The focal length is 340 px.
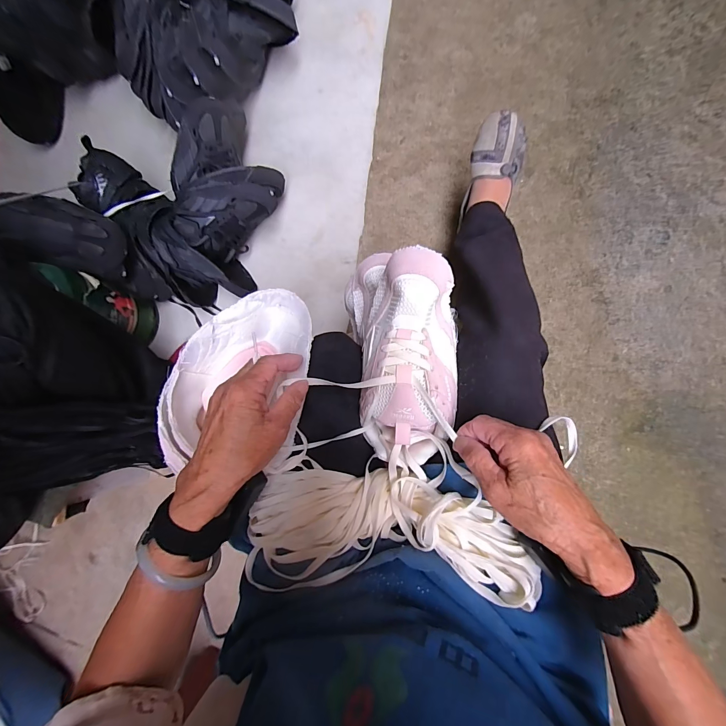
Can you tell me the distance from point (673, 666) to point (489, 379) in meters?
0.224

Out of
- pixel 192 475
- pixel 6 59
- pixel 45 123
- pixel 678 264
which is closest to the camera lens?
pixel 192 475

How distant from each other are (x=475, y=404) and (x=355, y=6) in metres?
0.922

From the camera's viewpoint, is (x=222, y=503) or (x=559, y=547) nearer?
(x=559, y=547)

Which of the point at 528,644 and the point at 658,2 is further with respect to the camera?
the point at 658,2

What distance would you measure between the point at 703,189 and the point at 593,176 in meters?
0.190

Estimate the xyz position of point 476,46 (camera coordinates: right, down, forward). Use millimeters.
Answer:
(237, -664, 703)

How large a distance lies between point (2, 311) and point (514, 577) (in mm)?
663

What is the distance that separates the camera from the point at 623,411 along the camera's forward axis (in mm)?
646

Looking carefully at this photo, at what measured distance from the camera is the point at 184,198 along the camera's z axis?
26.24 inches

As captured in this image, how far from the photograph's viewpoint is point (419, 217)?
0.714 meters

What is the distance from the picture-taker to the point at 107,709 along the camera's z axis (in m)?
0.227

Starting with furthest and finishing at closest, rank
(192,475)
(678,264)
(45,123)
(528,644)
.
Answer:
(45,123) → (678,264) → (528,644) → (192,475)

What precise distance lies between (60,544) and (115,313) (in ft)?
2.460

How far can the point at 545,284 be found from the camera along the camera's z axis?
673mm

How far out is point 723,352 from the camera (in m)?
0.621

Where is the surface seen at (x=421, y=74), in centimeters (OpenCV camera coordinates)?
(12.7, -62.1, 72.3)

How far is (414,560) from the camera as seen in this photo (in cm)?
33.4

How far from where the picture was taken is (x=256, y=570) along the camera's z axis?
368 millimetres

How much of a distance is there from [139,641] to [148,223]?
699 millimetres

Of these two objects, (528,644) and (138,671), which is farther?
(528,644)

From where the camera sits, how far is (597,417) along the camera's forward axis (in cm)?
65.3

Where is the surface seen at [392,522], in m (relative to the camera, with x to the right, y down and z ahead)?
(0.032, 0.173, 0.364)
